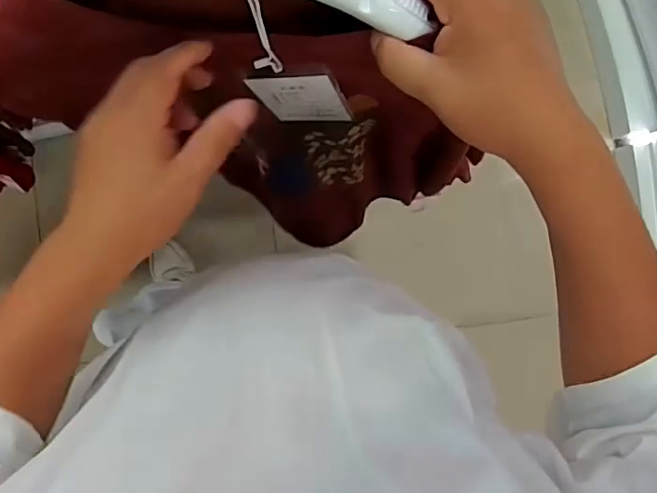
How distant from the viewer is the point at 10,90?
36.3 cm

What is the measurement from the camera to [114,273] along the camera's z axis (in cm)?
31.1

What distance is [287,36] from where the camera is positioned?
0.340 m

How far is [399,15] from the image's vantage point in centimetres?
28.1

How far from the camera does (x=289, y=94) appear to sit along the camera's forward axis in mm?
417

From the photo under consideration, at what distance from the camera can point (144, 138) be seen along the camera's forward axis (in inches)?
11.55

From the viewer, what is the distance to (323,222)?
0.745 meters

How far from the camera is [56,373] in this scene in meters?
0.314
